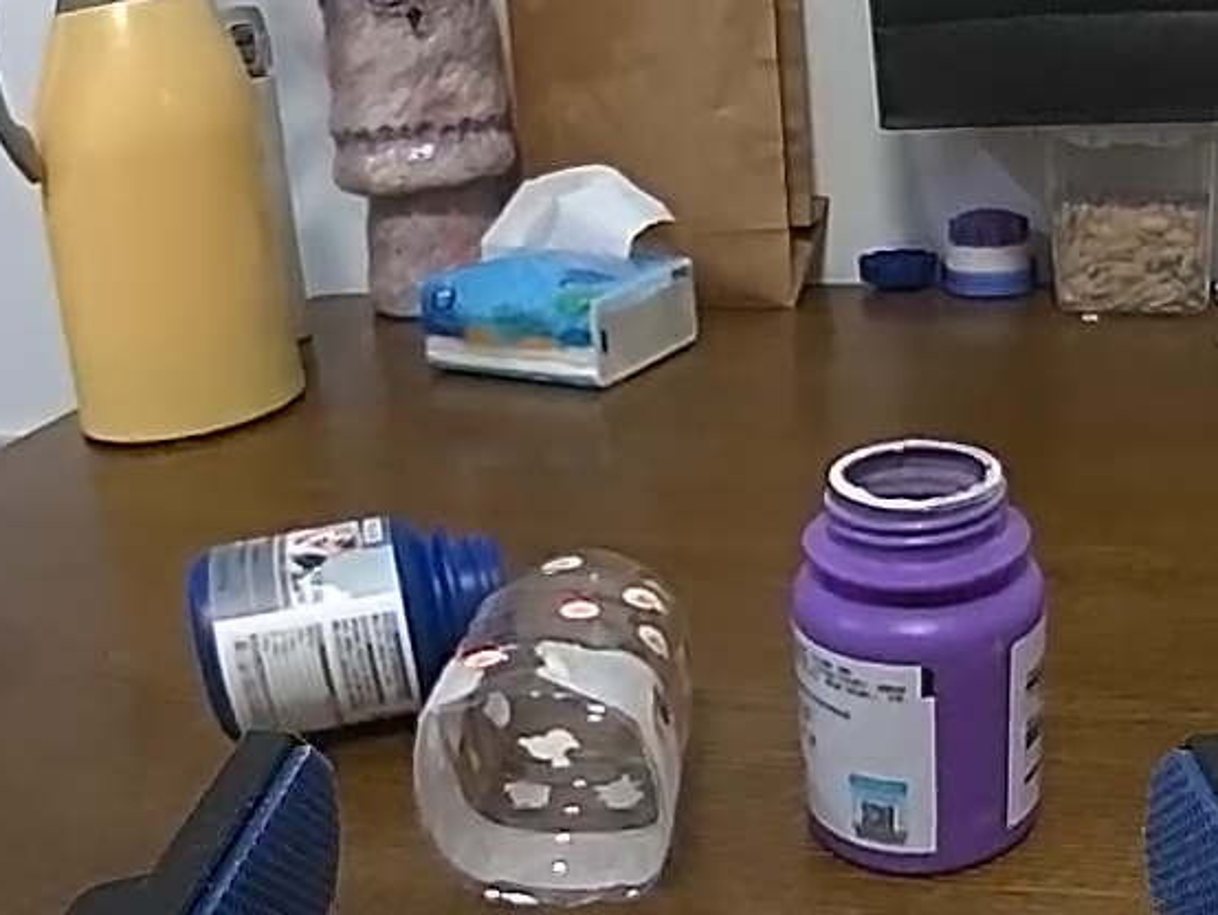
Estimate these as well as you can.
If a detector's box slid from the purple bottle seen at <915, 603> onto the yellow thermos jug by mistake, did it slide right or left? Left.
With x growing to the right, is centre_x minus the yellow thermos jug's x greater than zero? Yes.
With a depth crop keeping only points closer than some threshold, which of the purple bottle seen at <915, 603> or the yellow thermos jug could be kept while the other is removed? The purple bottle.
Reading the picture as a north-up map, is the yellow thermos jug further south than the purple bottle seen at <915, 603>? No.
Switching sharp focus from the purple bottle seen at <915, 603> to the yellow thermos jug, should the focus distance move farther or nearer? Farther.
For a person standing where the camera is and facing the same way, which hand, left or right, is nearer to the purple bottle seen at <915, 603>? Right.
